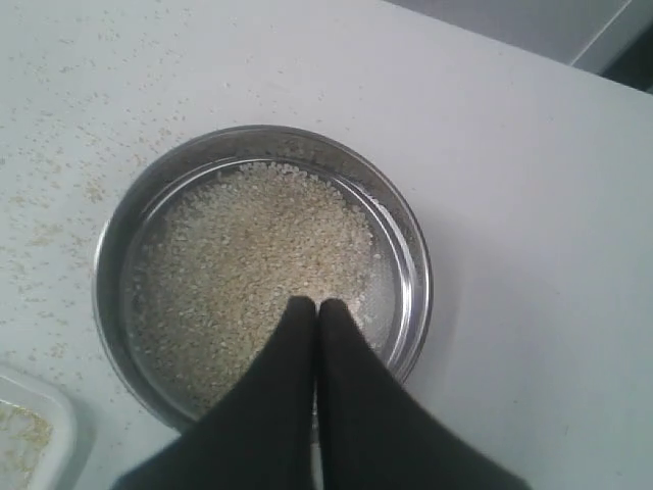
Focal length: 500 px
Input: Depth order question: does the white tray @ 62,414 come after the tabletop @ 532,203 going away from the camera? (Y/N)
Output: N
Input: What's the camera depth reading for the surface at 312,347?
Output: 10.3 centimetres
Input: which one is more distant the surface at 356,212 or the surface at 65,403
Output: The surface at 356,212
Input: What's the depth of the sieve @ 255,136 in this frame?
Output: 35.6 centimetres
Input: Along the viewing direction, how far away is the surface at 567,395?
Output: 34.9 centimetres
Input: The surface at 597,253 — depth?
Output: 39.9 centimetres
